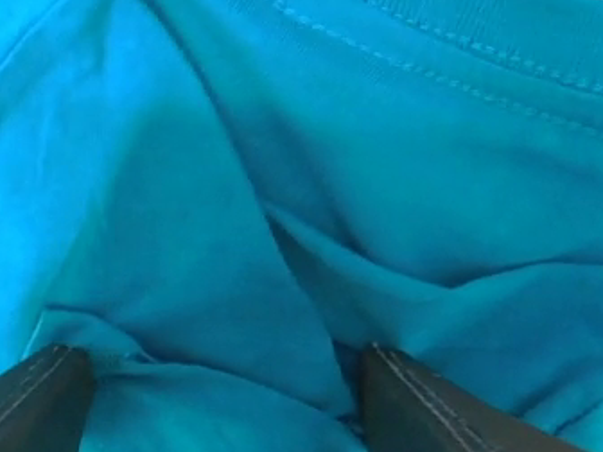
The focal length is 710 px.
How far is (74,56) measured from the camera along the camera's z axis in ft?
0.400

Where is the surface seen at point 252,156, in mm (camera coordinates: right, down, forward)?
(-9, -12, 128)

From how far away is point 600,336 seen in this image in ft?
0.455

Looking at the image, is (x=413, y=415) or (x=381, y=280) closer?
(x=413, y=415)

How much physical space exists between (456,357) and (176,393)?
0.057 m

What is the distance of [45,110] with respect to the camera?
0.410ft

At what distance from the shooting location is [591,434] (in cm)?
14.1

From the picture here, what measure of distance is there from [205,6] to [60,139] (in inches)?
1.40

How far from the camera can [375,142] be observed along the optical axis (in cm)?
12.5

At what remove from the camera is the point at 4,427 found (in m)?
0.091

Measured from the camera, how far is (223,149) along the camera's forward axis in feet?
0.413

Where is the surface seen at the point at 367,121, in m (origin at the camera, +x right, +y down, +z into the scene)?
(0.011, -0.018, 0.123)

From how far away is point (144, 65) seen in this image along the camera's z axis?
0.397ft

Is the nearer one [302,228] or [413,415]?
[413,415]

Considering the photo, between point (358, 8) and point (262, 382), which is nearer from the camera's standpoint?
point (358, 8)

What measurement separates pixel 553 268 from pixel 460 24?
0.155ft

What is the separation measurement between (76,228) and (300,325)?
47 mm

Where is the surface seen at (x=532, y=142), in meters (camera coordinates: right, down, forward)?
(0.039, -0.014, 0.126)

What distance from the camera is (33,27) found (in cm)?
11.9

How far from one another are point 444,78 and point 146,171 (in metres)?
0.054
